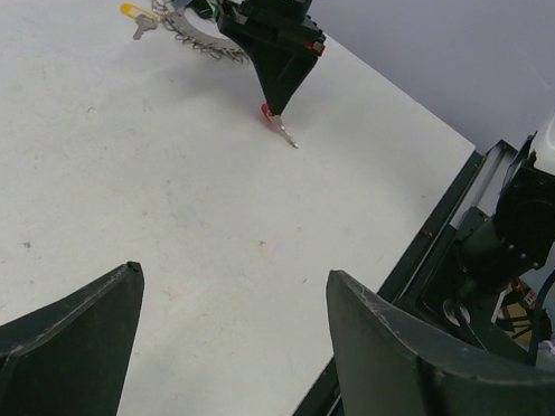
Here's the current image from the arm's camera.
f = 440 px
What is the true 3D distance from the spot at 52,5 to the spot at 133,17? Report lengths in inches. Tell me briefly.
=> My estimate is 3.6 in.
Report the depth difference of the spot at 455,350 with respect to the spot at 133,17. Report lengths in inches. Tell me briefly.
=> That's about -17.8 in.
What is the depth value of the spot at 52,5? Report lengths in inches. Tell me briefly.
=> That's 19.3 in.
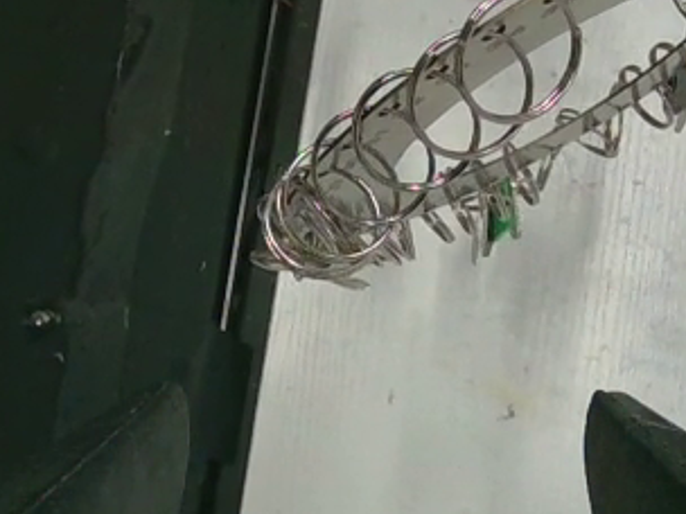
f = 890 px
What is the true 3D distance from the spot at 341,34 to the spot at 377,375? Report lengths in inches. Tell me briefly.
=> My estimate is 6.1 in.
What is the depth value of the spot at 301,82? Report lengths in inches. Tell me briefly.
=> That's 16.0 in.
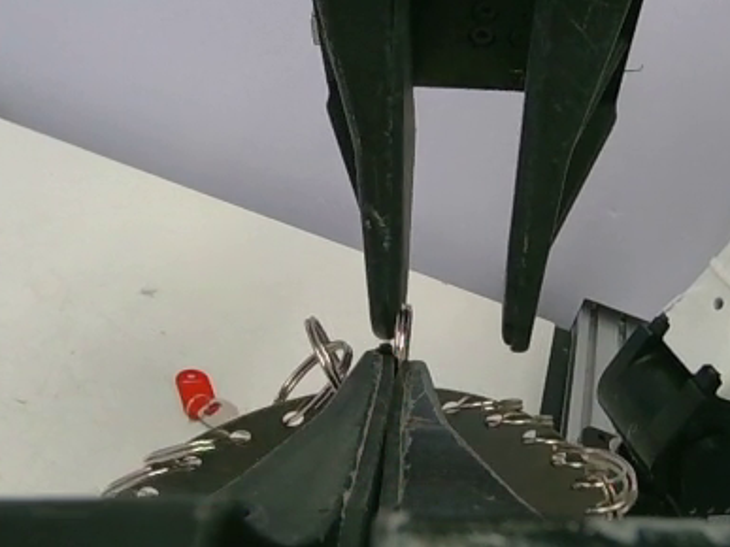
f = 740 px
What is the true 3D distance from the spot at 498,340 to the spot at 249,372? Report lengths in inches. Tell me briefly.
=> My estimate is 9.0 in.
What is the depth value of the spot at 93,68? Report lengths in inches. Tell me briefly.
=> That's 31.1 in.
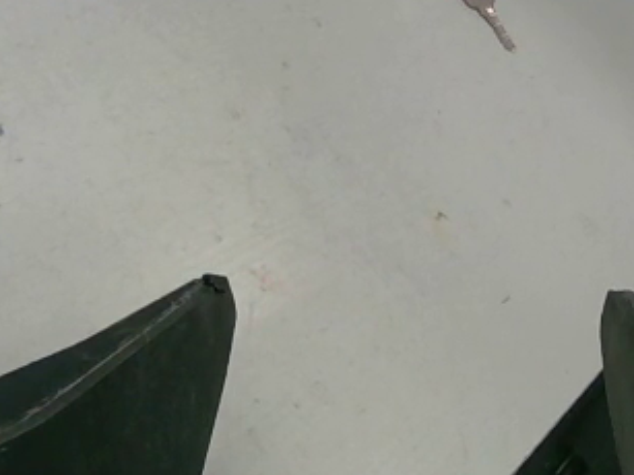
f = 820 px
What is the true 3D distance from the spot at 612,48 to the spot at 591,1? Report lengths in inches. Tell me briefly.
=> My estimate is 1.6 in.
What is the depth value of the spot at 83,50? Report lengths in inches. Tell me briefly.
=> That's 13.3 in.
